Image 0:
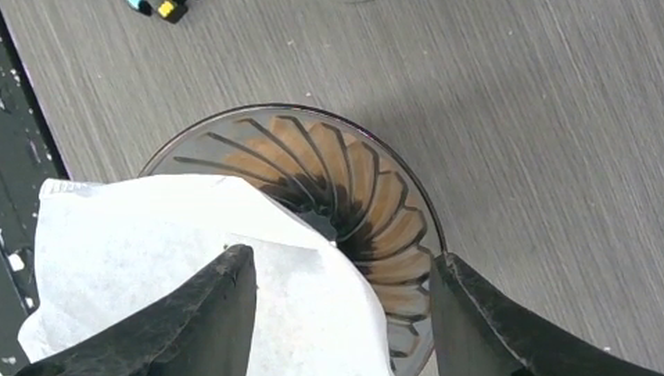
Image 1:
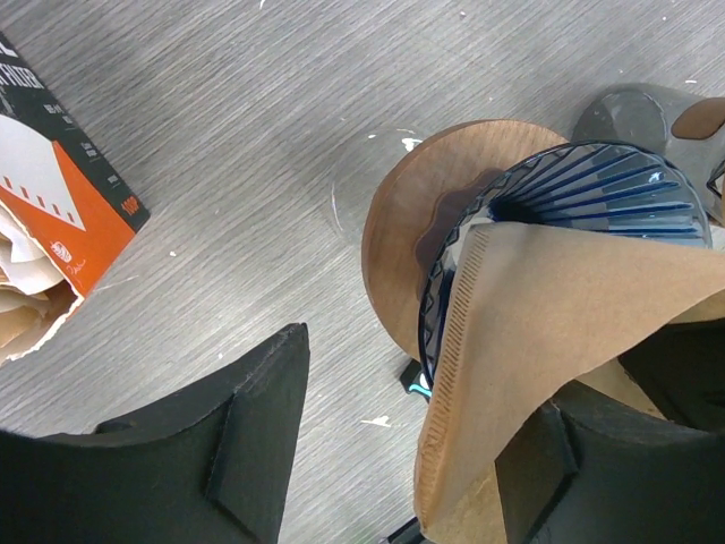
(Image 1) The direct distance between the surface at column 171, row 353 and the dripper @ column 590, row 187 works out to 27.3cm.
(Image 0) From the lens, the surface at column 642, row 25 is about 35.6cm away.
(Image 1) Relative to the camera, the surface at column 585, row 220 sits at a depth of 13.9cm.
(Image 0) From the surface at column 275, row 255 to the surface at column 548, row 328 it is 7.8cm.
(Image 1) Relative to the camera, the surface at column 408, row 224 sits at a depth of 16.9cm.
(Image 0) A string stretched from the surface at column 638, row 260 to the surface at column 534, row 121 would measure 10.9cm.
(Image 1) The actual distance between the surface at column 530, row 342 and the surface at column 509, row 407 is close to 1.5cm.
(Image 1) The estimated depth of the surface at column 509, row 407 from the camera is 10.3cm.
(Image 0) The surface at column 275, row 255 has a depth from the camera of 15.4cm.
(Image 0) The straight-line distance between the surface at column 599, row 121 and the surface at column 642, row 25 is 6.3cm.
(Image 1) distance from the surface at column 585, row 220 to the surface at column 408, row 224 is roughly 5.8cm
